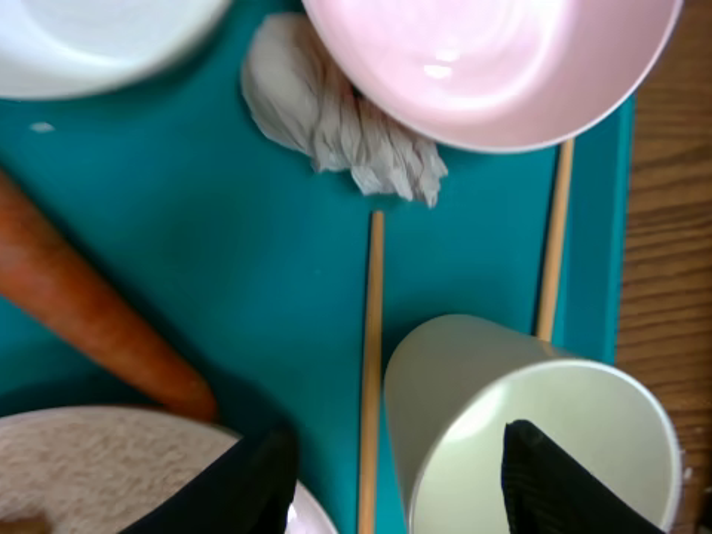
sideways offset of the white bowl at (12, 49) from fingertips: left by 12.3 centimeters
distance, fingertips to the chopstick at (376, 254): 9.9 centimeters
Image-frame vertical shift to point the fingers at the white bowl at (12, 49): up
